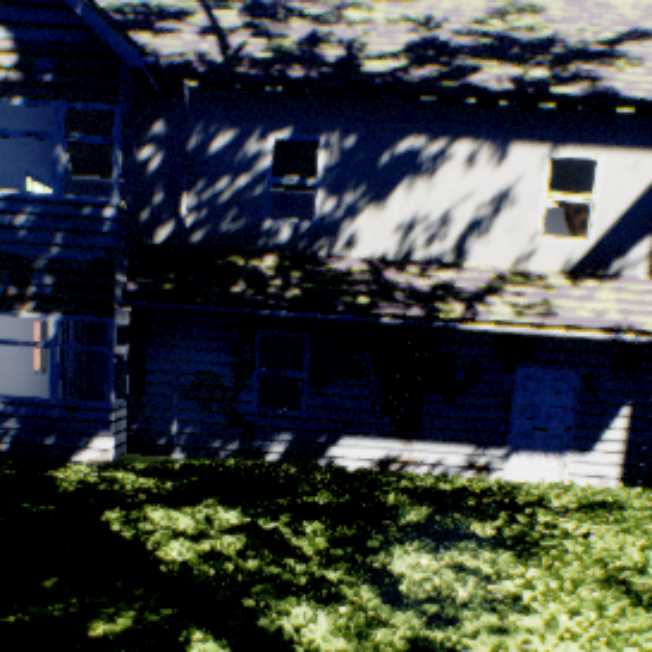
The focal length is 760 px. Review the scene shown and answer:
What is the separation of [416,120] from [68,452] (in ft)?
28.5

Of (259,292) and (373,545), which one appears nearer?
(373,545)

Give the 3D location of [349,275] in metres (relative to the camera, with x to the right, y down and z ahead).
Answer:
(0.41, -0.79, 14.23)

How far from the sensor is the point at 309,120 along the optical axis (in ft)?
48.5

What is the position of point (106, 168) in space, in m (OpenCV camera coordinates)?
(-6.79, -4.60, 24.58)

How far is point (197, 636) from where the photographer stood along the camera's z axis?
6968 millimetres

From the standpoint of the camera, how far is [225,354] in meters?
14.6

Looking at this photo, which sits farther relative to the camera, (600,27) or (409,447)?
(600,27)

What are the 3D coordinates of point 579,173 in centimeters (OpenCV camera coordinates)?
(936, -535, 3052)

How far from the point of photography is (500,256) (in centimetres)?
1473

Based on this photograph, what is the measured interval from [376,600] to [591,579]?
9.91 ft

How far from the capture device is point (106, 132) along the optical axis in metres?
23.8

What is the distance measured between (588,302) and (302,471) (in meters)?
5.88

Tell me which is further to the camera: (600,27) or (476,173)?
(600,27)

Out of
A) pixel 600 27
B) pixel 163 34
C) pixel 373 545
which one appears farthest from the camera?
pixel 600 27

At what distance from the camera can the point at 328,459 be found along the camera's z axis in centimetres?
1459

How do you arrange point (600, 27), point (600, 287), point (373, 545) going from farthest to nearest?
1. point (600, 27)
2. point (600, 287)
3. point (373, 545)

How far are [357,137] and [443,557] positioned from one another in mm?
8239

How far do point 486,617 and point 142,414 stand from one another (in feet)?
28.5

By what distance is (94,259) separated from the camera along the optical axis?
13.6 m

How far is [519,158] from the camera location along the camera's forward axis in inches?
582

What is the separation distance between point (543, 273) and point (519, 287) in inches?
27.9

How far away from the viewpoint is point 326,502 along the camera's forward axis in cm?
1168
